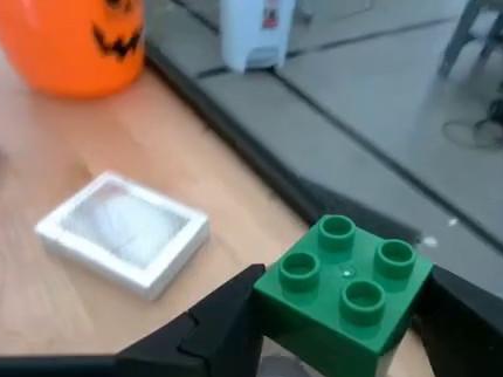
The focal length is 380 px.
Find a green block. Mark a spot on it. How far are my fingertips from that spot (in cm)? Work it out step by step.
Where the fingertips would meet: at (337, 277), depth ≈ 10.9 cm
Green block: at (337, 292), depth ≈ 8.7 cm
Ahead = object depth − fingertip depth = 8.7 − 10.9 = -2.2 cm
Right of the fingertips ≈ -0.2 cm
Down from the fingertips ≈ 0.0 cm
Total distance = √(ahead² + right² + down²) = √((-2.2)² + (-0.2)² + 0.0²) = 2.2 cm
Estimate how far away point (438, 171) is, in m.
1.770
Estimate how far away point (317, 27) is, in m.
2.699
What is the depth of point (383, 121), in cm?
199.8
